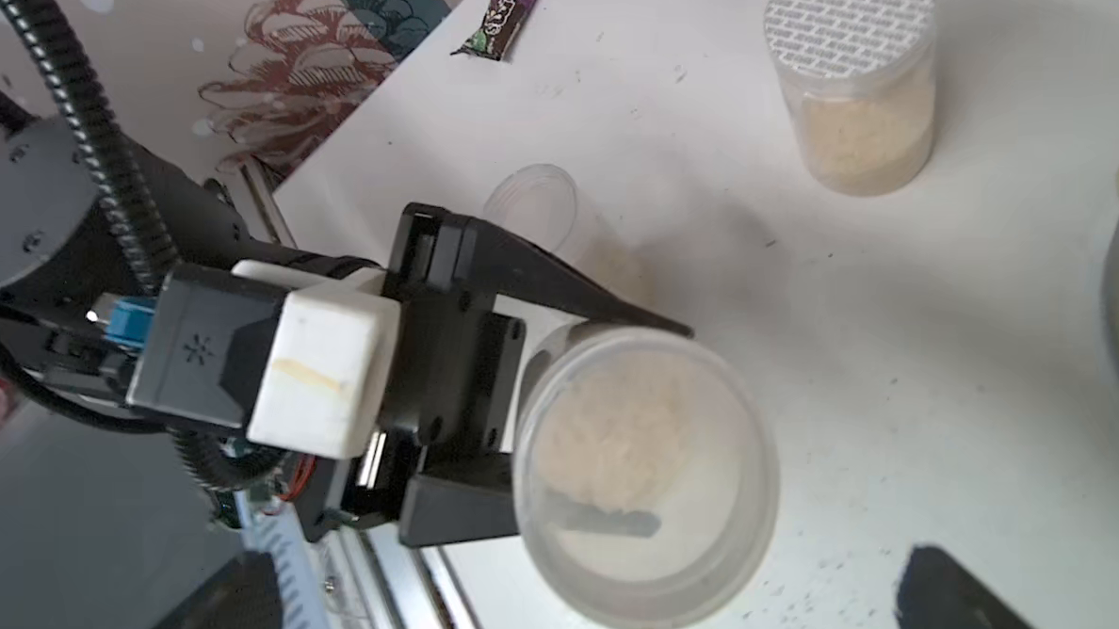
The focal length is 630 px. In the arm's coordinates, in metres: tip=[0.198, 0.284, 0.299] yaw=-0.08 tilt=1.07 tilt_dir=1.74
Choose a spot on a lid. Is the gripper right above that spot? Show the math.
Lid: at (646, 475)
Going straight down, the gripper lands at: (672, 597)
Offset right in the image ≈ -0.002 m
Offset up in the image ≈ 0.021 m
Image right, in the arm's axes = (cos(yaw), sin(yaw)) = (cos(-0.08), sin(-0.08)) = (0.997, -0.080)
Image up, in the arm's axes = (-sin(yaw), cos(yaw)) = (0.080, 0.997)
Move = offset right × image right + offset up × image up = -0.002 × (0.997, -0.080) + 0.021 × (0.080, 0.997) = (0.000, 0.021) m
Target = tip + move = (0.198, 0.284) + (0.000, 0.021) = (0.198, 0.305) m
Length of the move = √(0.000² + 0.021²) = 0.021 m
Lined up (within 0.02 m)? 0.021 ≥ 0.02, so no
